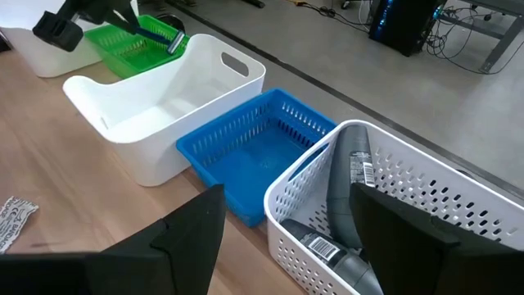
Relative to the gripper, the white perforated basket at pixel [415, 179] is on the right.
From the lens, the white perforated basket is about 10 in away.
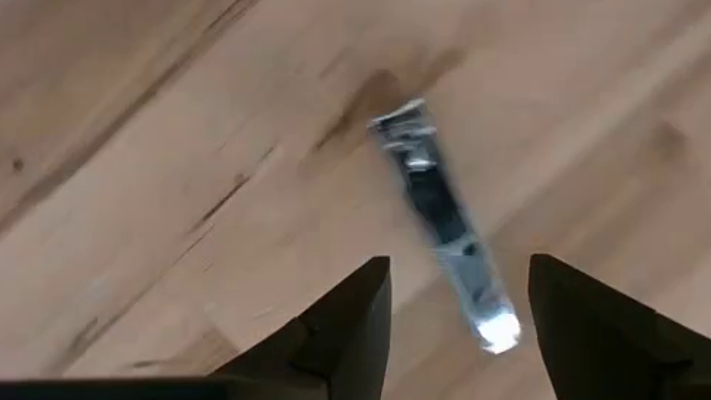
Relative to the gripper, the silver nail clipper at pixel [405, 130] is on the left.
From the lens, the silver nail clipper is about 5 in away.
